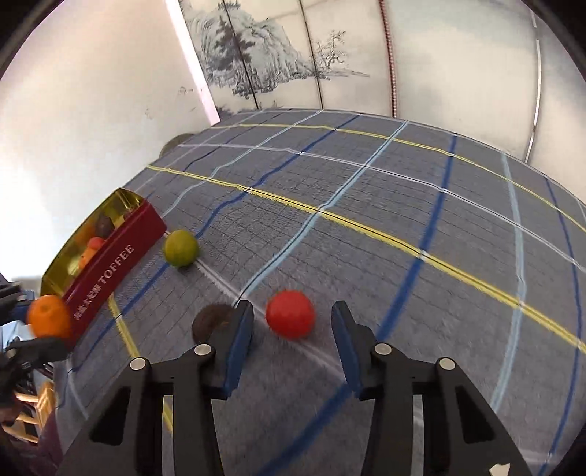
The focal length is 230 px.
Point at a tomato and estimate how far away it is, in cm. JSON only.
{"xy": [290, 314], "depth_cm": 12.8}
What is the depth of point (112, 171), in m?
1.152
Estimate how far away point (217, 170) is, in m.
0.337
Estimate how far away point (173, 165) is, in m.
0.422
